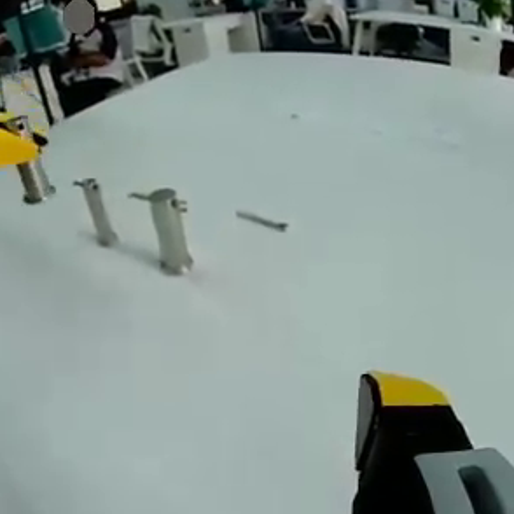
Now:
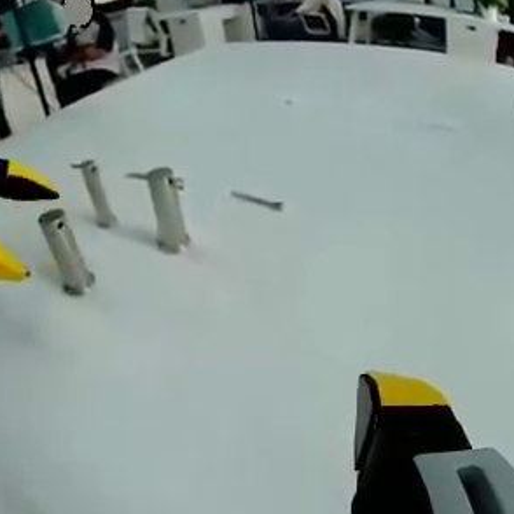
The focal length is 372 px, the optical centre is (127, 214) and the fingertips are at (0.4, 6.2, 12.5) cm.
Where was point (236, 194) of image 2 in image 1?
[241, 215]
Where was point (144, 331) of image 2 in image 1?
[145, 352]
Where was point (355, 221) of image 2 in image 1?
[359, 240]
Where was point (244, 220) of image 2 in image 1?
[248, 241]
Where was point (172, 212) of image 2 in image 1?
[174, 233]
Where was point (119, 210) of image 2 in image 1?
[121, 229]
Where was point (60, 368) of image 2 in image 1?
[59, 381]
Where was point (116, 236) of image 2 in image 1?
[117, 255]
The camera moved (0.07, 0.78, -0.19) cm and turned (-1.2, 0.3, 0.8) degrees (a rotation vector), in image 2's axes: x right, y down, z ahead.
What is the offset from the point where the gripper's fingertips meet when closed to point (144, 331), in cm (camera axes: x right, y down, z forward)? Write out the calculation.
Match in image 1: (145, 352)
Lens distortion: too large to triangulate
Estimated depth ≈ 22.7 cm
Right of the camera ≈ 1.1 cm
Down from the camera ≈ 7.4 cm
From the fingertips = (right, down, depth) − fingertips = (1.1, 7.4, 22.7) − (0.4, 6.2, 12.5) = (0.7, 1.2, 10.2) cm
Between the fingers? no
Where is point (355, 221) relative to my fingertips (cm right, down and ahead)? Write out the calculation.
Match in image 1: (359, 240)
Lens distortion: too large to triangulate
Estimated depth ≈ 25.6 cm
Right of the camera ≈ 18.2 cm
Down from the camera ≈ 0.6 cm
From the fingertips = (right, down, depth) − fingertips = (18.2, 0.6, 25.6) − (0.4, 6.2, 12.5) = (17.8, -5.6, 13.1) cm
Between the fingers? no
